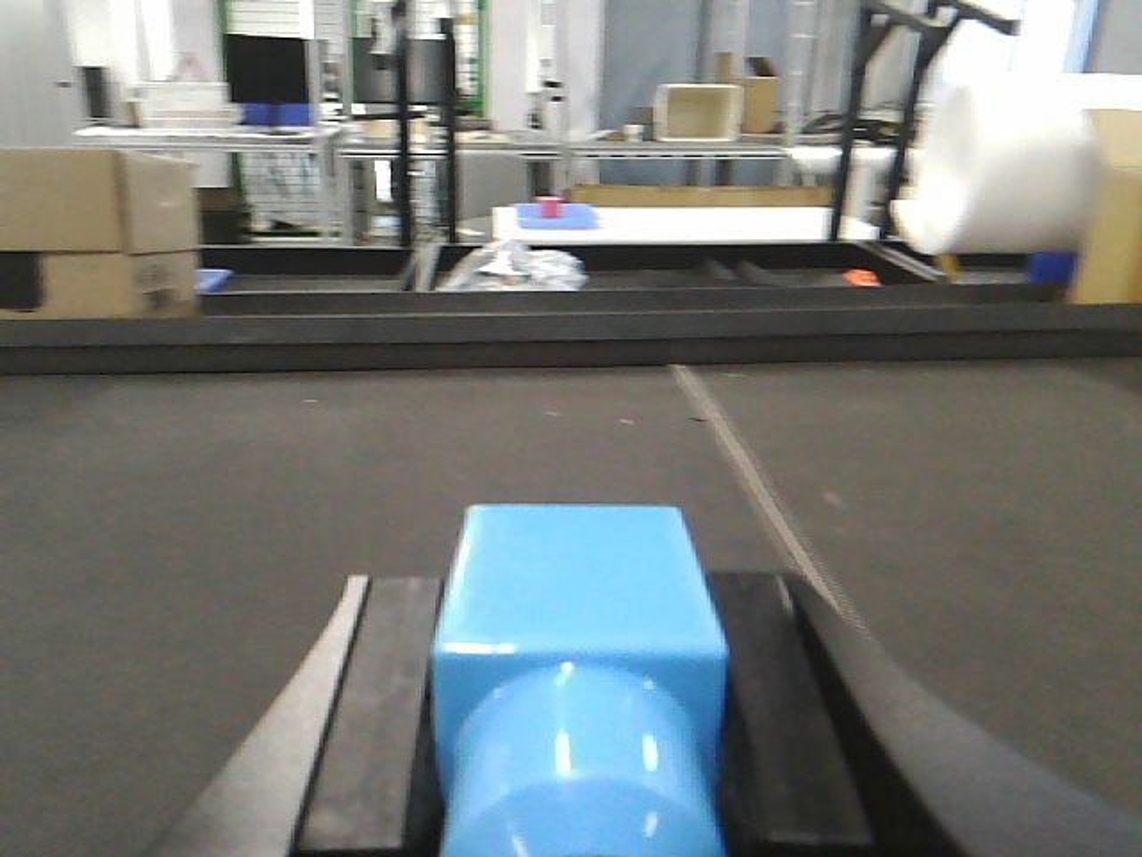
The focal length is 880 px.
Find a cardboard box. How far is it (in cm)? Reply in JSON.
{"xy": [77, 200], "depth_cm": 106.5}
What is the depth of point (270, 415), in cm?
102.0
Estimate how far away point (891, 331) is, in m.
1.198
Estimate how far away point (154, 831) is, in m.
0.473
